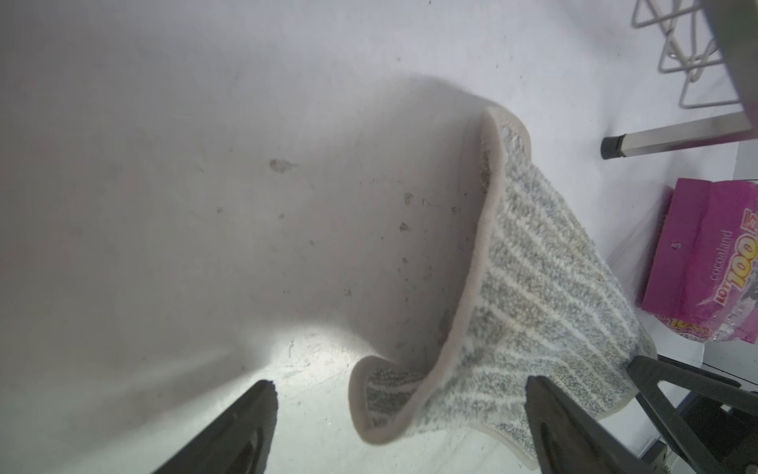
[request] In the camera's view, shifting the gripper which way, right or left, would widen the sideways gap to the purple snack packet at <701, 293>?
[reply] left
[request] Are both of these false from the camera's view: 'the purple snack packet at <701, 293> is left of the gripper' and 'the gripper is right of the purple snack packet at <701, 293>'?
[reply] yes
